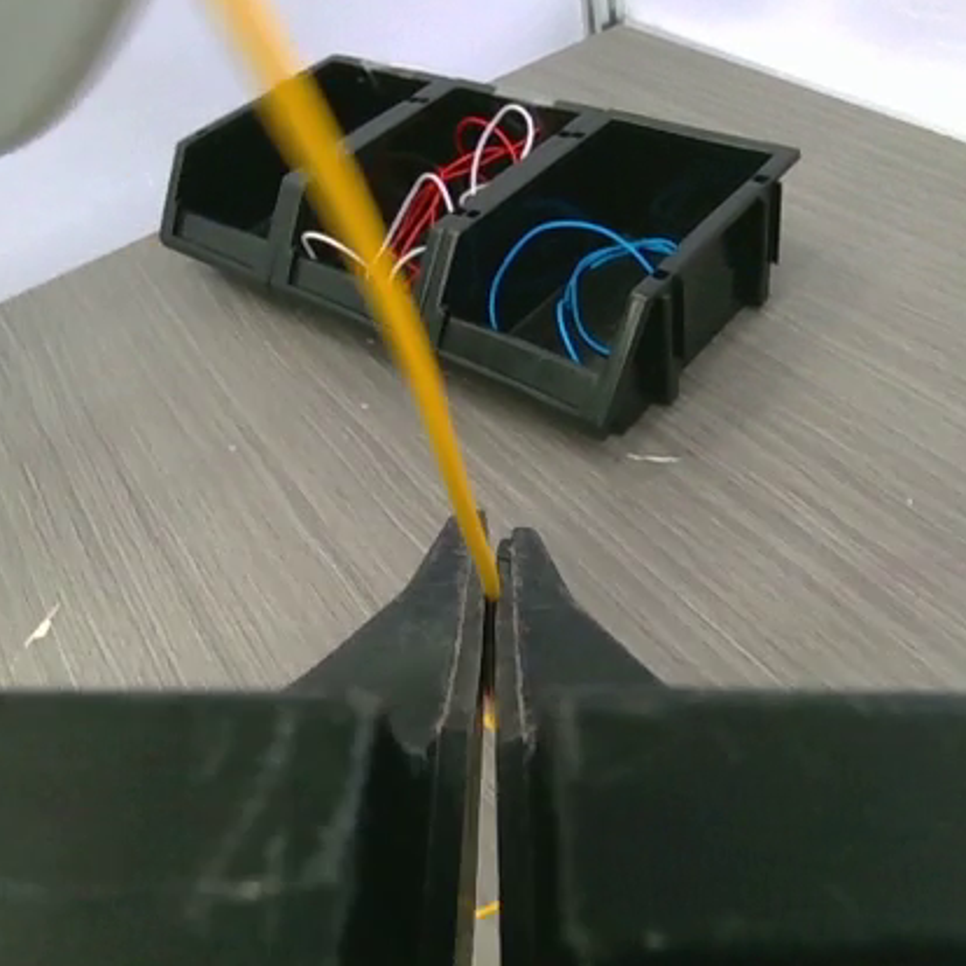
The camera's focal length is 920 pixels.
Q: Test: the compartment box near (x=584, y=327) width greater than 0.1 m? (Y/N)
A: Y
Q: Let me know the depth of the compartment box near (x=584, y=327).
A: about 0.502 m
